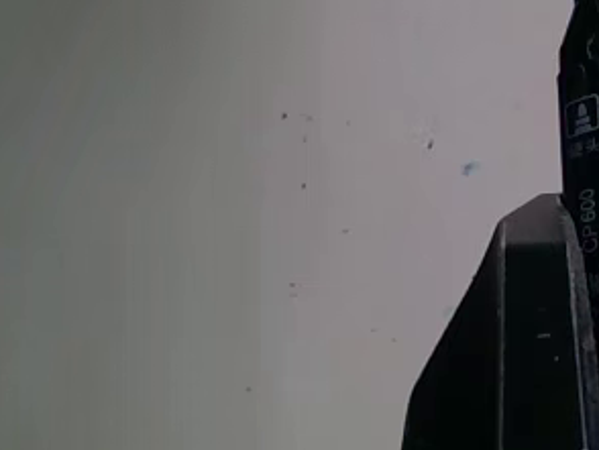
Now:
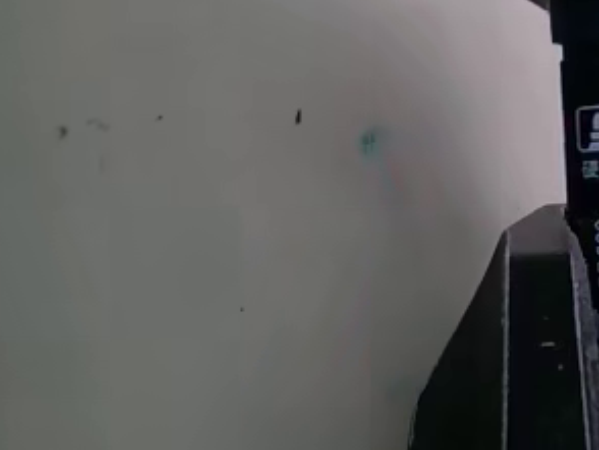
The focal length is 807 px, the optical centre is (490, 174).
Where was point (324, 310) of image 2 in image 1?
[392, 255]
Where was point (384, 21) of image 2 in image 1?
[464, 107]
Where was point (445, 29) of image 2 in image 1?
[499, 120]
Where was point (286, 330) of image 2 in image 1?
[367, 260]
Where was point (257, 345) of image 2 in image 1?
[347, 264]
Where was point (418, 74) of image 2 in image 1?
[478, 140]
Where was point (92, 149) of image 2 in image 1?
[268, 134]
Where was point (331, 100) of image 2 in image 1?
[422, 142]
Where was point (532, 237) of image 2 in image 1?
on the gripper
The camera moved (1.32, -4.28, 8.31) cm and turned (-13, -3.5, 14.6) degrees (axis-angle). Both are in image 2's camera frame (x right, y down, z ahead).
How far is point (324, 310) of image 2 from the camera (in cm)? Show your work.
Same point in image 1: (392, 255)
Lens distortion: small
With the camera's turn undone = (392, 255) rotated by (13, 3.5, -14.6) degrees = (442, 89)
Disparity in y = 89 - 310 = -221 px
Pixels from centre = 89 - 174 = -85 px
Depth = (focal length × move down - pixels from centre × move ahead) / disparity = (807 × (-4.28) - (-85) × 8.31) / (-221) = (-3453.96 - (-706.35)) / (-221) = -2747.61 / (-221) = 12.4 cm
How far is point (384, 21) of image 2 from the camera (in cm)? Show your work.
Same point in image 1: (464, 107)
Lens distortion: small
With the camera's turn undone = (464, 107) rotated by (13, 3.5, -14.6) degrees = (472, -79)
Disparity in y = -79 - 21 = -100 px
Pixels from centre = -79 - 174 = -253 px
Depth = (focal length × move down - pixels from centre × move ahead) / disparity = (807 × (-4.28) - (-253) × 8.31) / (-100) = (-3453.96 - (-2102.43)) / (-100) = -1351.53 / (-100) = 13.5 cm
